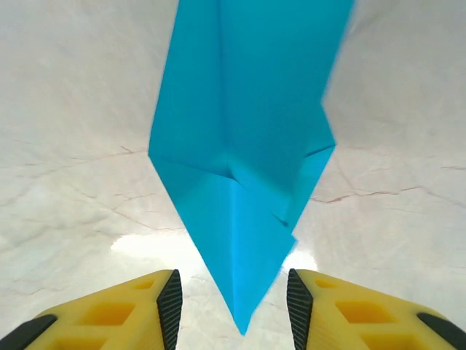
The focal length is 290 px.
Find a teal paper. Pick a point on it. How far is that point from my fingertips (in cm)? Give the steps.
Where the fingertips would meet: at (234, 284), depth ≈ 9.3 cm
Teal paper: at (242, 146), depth ≈ 16.7 cm
Ahead = object depth - fingertip depth = 16.7 - 9.3 = 7.4 cm
Right of the fingertips ≈ 0.6 cm
Down from the fingertips ≈ -5.2 cm
Straight-line distance = sqrt(ahead^2 + right^2 + down^2) = sqrt(7.4^2 + 0.6^2 + (-5.2)^2) = 9.1 cm
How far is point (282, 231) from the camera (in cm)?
17.5
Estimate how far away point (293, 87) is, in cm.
15.7
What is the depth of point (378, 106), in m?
0.155
